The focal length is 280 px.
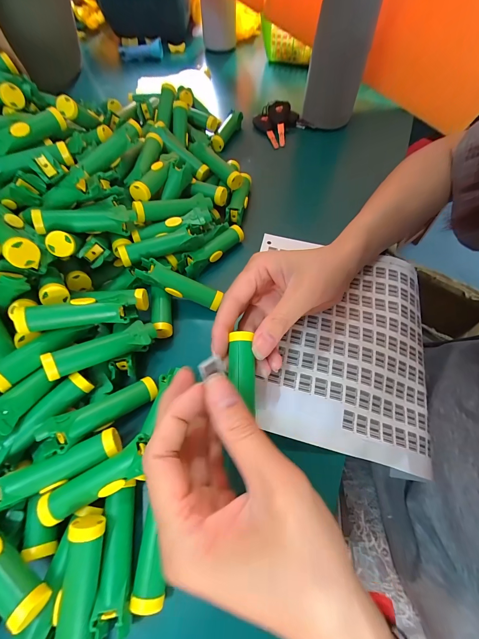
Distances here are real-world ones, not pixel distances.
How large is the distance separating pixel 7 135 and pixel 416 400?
0.438 meters

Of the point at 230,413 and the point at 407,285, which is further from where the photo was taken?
the point at 407,285

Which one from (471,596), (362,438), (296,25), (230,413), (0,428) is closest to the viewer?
(230,413)

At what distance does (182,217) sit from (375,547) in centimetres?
38.8

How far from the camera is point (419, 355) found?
0.892ft

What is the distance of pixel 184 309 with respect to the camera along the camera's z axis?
263 millimetres

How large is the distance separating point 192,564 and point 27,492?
127mm

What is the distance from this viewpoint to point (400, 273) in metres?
0.296

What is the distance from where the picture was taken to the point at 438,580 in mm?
250

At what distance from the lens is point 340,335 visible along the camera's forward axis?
255mm

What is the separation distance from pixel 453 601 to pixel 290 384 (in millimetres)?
250

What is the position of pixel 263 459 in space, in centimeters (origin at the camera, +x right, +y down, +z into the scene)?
(1.1, 6.5, 12.8)

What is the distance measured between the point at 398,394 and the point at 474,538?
14.8 centimetres

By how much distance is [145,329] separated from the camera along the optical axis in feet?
0.757

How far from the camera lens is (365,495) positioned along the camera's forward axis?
0.999 feet

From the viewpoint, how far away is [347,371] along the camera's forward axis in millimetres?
239

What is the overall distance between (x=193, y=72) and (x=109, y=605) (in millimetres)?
705

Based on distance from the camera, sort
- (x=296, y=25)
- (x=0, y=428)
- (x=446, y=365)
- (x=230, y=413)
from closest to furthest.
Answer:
(x=230, y=413), (x=0, y=428), (x=446, y=365), (x=296, y=25)

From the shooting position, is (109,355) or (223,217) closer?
(109,355)

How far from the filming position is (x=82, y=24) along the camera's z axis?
63.3 centimetres

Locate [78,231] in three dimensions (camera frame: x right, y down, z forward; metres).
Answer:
(-0.142, -0.077, 0.245)

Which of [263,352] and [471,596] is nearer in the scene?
[263,352]

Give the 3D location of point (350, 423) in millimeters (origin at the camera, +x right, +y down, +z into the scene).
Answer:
(89, 83, 222)
